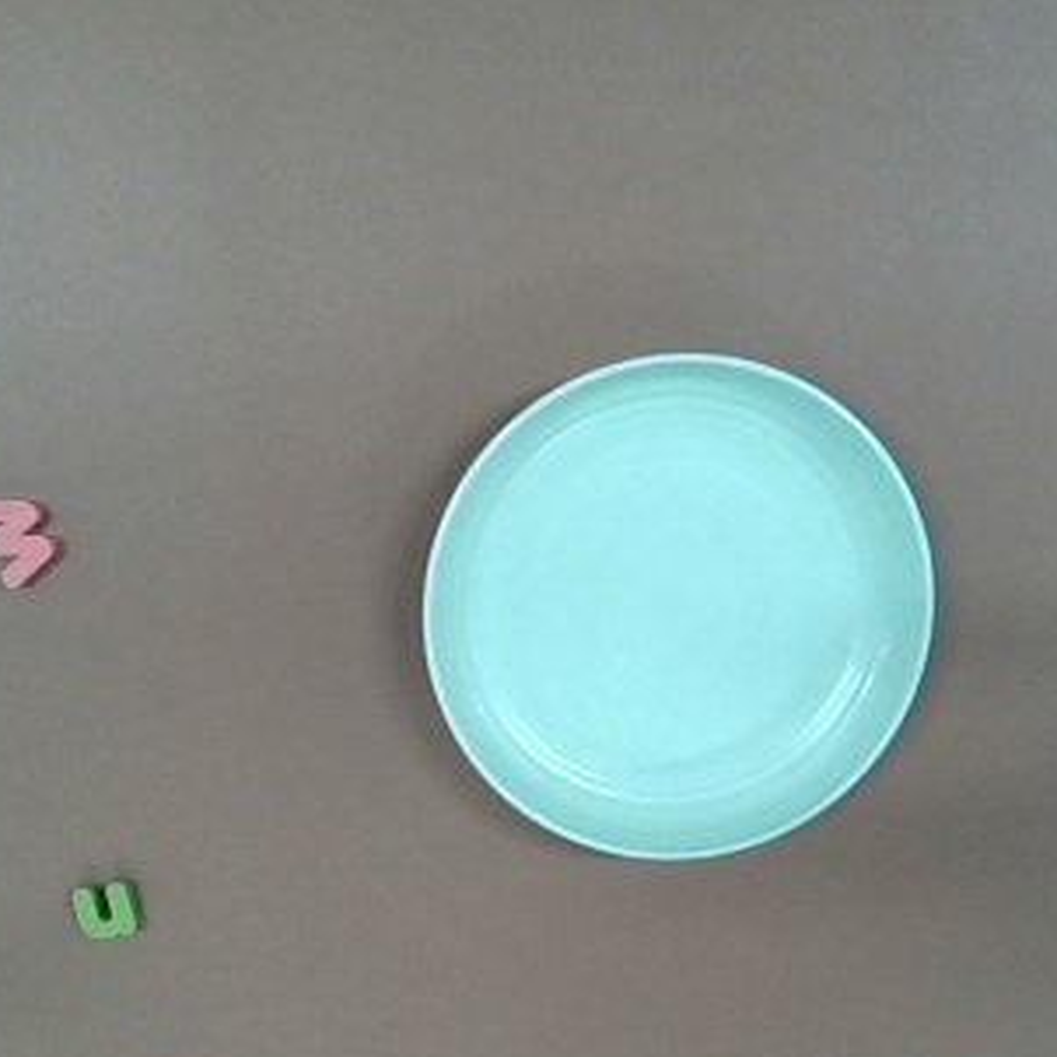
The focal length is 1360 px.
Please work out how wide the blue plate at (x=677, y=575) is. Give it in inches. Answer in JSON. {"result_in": 7.8}
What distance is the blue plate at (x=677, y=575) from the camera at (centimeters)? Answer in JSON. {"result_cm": 54.1}
